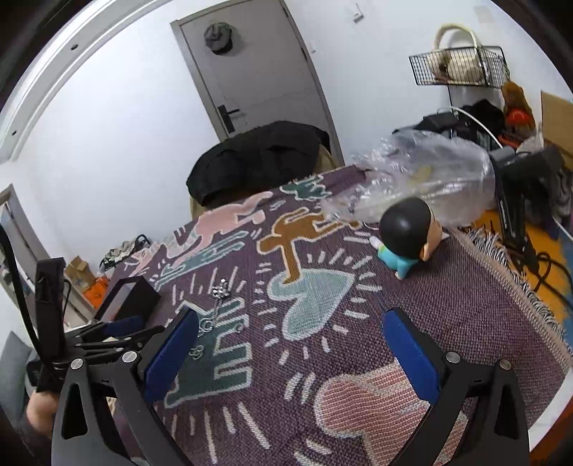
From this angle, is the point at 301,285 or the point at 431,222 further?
the point at 301,285

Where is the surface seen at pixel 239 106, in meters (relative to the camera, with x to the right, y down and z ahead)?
(-0.373, -1.036, 1.369)

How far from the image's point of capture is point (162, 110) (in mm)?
1238

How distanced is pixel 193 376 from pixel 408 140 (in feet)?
1.457

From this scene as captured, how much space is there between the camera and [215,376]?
205 mm

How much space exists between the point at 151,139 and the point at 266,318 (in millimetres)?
1778

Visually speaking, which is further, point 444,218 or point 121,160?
point 121,160

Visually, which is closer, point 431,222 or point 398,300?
point 431,222

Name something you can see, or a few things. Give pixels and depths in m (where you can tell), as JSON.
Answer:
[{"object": "box", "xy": [140, 290], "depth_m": 0.319}, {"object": "necklace", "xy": [221, 291]}]

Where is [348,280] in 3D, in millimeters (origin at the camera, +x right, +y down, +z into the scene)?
(70, 40, 255)

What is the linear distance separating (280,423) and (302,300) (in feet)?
0.469

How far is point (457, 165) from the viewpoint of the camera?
0.200 meters

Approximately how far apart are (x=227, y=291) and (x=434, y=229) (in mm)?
273

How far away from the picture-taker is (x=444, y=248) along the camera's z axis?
0.228 metres

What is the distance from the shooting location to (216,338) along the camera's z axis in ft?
0.817

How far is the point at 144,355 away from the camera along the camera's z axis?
0.065 meters

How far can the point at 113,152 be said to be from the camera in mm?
1274

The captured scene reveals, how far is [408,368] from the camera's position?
0.075 metres
